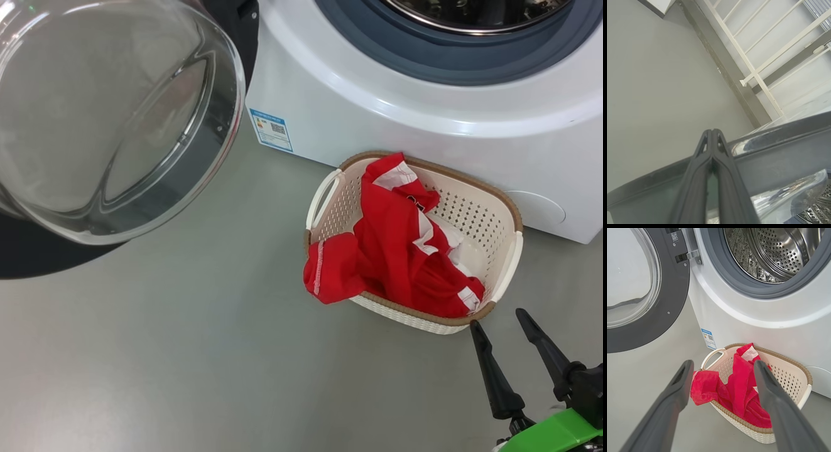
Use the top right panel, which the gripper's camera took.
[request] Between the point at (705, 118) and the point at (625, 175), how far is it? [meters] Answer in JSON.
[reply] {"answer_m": 0.596}
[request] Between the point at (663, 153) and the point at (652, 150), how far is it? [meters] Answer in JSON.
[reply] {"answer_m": 0.059}
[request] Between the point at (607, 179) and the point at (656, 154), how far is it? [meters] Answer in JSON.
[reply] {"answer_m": 0.225}
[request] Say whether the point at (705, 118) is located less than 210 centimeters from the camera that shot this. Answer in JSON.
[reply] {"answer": true}
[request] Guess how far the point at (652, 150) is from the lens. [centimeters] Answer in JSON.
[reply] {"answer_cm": 69.1}
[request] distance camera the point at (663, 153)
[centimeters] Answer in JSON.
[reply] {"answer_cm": 72.4}
